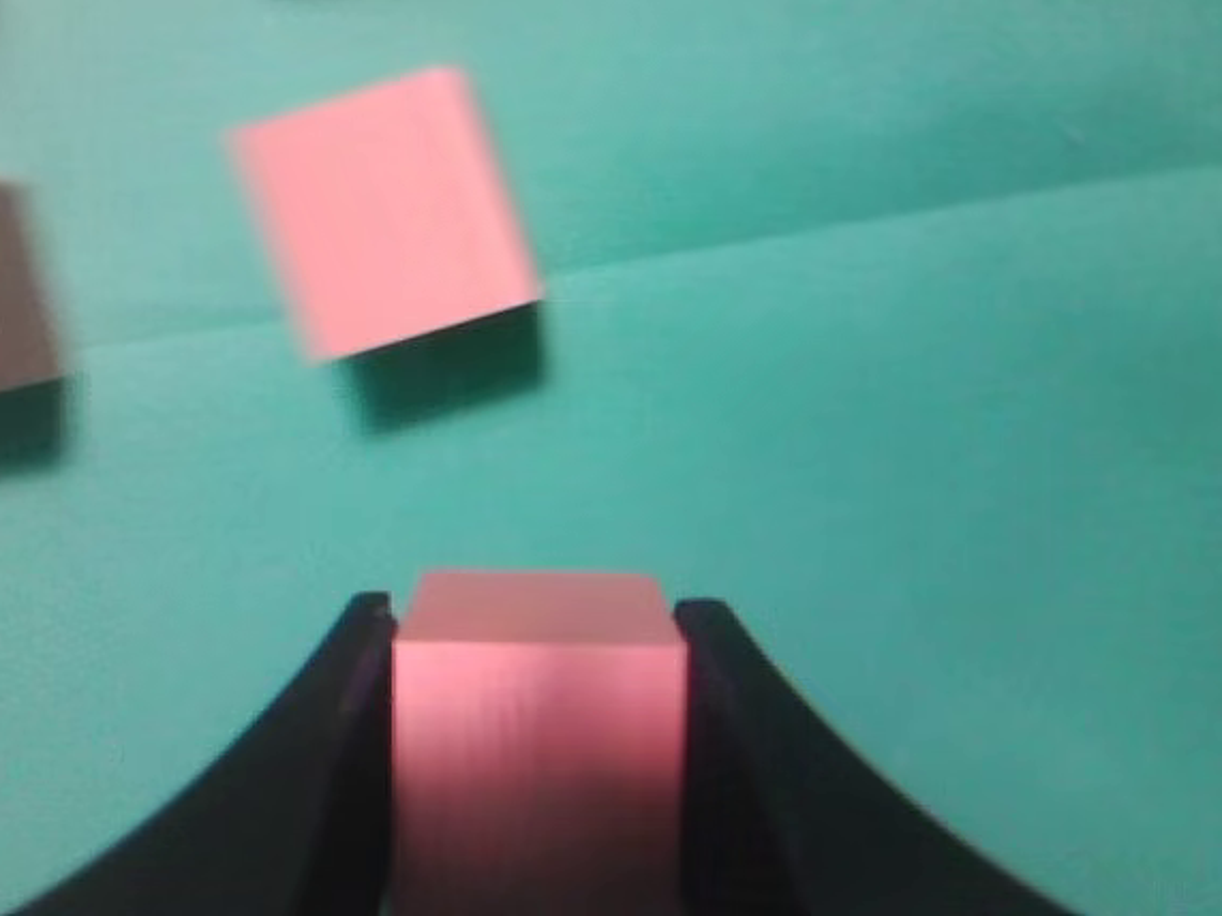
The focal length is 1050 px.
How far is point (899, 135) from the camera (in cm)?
15.4
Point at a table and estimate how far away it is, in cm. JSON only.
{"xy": [882, 446], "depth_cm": 15.9}
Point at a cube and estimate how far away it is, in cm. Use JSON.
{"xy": [533, 733], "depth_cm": 10.3}
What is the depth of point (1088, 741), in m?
0.165
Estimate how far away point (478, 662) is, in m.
0.102
